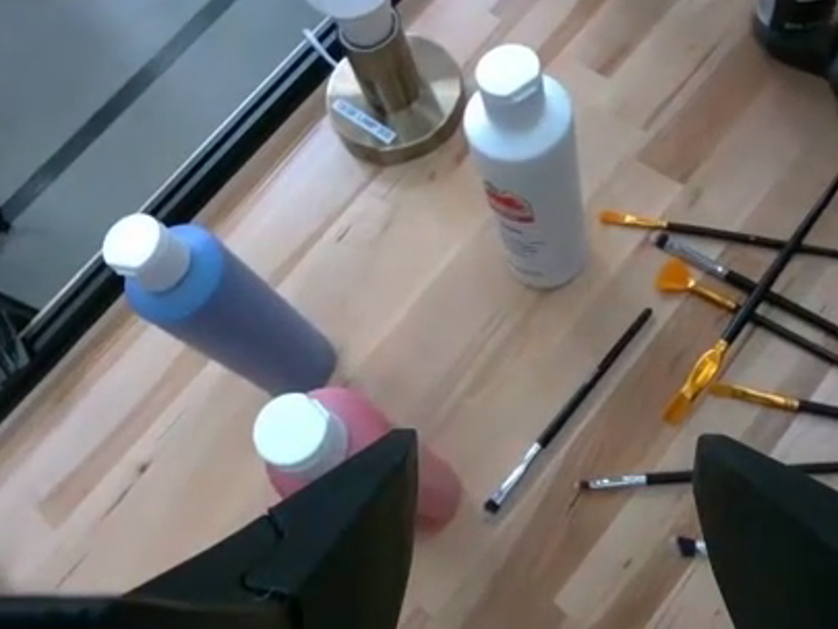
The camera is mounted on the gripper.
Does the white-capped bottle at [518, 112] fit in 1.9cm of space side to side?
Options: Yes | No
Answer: No
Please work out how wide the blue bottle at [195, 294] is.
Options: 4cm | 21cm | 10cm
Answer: 4cm
